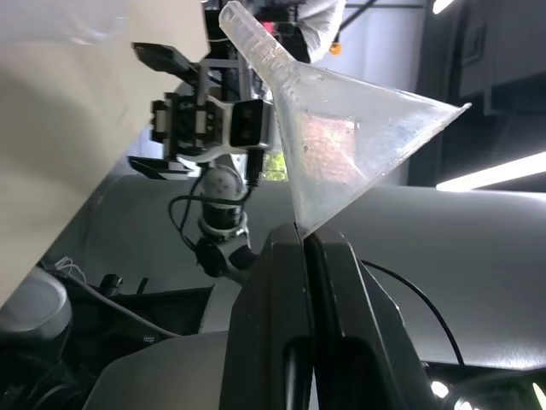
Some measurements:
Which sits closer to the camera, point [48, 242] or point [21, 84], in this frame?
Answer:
point [21, 84]
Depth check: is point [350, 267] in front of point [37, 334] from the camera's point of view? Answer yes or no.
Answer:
yes
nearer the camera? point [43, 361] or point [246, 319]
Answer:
point [246, 319]
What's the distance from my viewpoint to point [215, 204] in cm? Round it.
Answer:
46
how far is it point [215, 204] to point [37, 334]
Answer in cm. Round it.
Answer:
26
